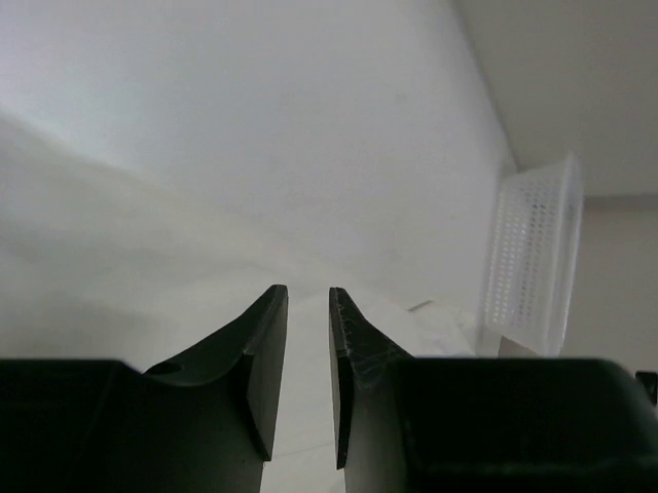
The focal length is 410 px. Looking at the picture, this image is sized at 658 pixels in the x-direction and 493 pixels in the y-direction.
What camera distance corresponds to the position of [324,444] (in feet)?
1.20

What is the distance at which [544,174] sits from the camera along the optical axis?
649 millimetres

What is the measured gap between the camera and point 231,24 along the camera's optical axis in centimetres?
25.8

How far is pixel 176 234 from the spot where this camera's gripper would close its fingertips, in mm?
122

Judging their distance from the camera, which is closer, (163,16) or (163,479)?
(163,479)

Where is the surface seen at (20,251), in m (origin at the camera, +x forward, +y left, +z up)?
(0.177, 0.134, 0.000)

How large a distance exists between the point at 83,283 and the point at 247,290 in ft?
0.35

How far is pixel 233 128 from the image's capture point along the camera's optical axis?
267mm

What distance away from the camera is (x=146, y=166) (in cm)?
22.1

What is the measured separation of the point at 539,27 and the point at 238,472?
58.3 centimetres

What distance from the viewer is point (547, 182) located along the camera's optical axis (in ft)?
2.11

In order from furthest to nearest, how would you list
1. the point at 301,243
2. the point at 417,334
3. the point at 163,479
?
the point at 417,334
the point at 301,243
the point at 163,479

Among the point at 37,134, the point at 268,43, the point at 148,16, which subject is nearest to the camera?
the point at 37,134

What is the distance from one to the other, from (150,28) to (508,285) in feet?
2.09

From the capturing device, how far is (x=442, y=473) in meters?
0.03

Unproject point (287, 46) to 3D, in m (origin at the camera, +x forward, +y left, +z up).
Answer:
(0.299, 0.025, 0.152)

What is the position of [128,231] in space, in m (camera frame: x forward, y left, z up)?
(0.215, 0.103, 0.010)

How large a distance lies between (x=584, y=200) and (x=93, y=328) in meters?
0.95

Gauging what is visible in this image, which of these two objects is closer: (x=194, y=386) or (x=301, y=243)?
(x=194, y=386)

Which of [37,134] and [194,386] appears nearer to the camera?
[194,386]

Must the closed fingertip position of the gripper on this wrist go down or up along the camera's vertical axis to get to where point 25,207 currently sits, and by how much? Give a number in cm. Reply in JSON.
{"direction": "up", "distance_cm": 3.6}

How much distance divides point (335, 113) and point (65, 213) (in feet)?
0.76

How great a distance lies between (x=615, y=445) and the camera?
30mm

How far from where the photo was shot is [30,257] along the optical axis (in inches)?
7.10

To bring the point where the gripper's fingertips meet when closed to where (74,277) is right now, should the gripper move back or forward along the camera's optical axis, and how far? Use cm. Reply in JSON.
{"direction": "forward", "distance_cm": 4.6}

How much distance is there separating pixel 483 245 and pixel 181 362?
0.69 m

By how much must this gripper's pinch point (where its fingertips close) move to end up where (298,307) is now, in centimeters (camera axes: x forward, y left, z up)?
(17.7, 1.3, -2.9)
